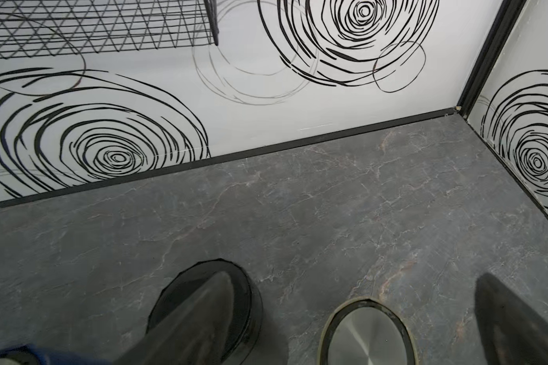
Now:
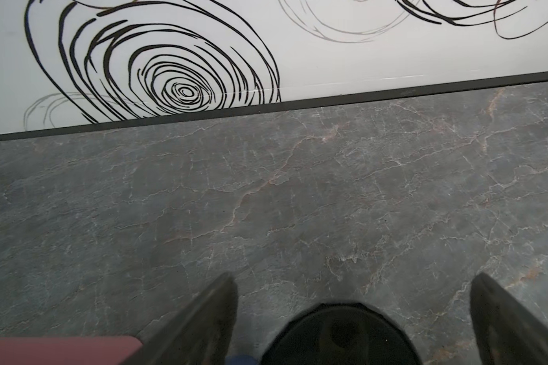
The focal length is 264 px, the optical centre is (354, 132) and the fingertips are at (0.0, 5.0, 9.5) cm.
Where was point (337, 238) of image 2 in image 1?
[257, 264]
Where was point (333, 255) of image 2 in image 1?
[253, 279]
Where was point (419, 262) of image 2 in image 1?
[324, 271]
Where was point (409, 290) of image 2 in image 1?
[315, 294]
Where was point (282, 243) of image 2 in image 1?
[208, 276]
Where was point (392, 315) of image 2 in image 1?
[301, 316]
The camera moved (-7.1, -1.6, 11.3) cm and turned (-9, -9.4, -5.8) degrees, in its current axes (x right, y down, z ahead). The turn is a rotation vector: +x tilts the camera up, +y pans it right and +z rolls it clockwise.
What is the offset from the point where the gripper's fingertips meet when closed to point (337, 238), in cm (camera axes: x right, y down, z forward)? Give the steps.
In image 1: (257, 264)
Lens distortion: small
With the camera's turn undone = (257, 264) rotated by (9, 9.4, 5.8) degrees = (298, 204)
Disparity in x = 298 - 337 = -39 px
Pixels from centre = 298 - 354 = -56 px
Depth = (focal length × move right - pixels from centre × move ahead) / disparity = (264 × (-7.1) - (-56) × 11.3) / (-39) = (-1874.4 - (-632.8)) / (-39) = -1241.6 / (-39) = 31.8 cm
Right of the camera ≈ -2.1 cm
Down from the camera ≈ 12.0 cm
Offset = (right, down, depth) - fingertips = (-2.1, 12.0, 31.8) - (0.0, 5.0, 9.5) = (-2.1, 7.0, 22.3) cm
Would closing now pinch that exact spot? no
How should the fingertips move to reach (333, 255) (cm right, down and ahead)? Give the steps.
In image 1: (253, 279)
Lens distortion: small
With the camera's turn undone = (253, 279) rotated by (9, 9.4, 5.8) degrees = (294, 216)
Disparity in x = 294 - 333 = -39 px
Pixels from centre = 294 - 354 = -60 px
Depth = (focal length × move right - pixels from centre × move ahead) / disparity = (264 × (-7.1) - (-60) × 11.3) / (-39) = (-1874.4 - (-678)) / (-39) = -1196.4 / (-39) = 30.7 cm
Right of the camera ≈ -2.5 cm
Down from the camera ≈ 13.5 cm
Offset = (right, down, depth) - fingertips = (-2.5, 13.5, 30.7) - (0.0, 5.0, 9.5) = (-2.5, 8.5, 21.2) cm
Would closing now pinch that exact spot? no
